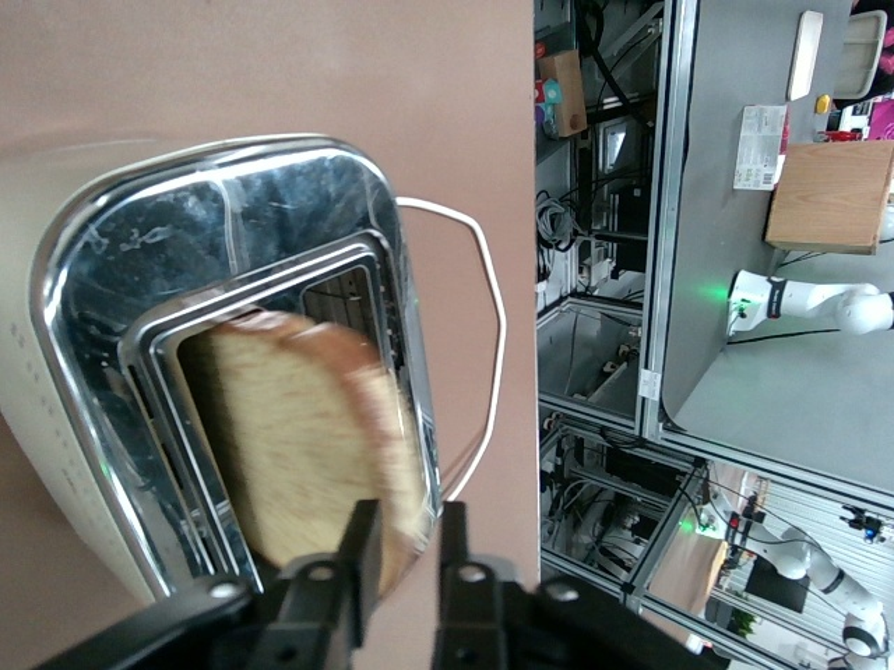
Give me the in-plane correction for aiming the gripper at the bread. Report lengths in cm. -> Shift 4.1 cm left and 3.4 cm up.
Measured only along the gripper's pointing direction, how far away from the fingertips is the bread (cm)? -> 2.7 cm or so.
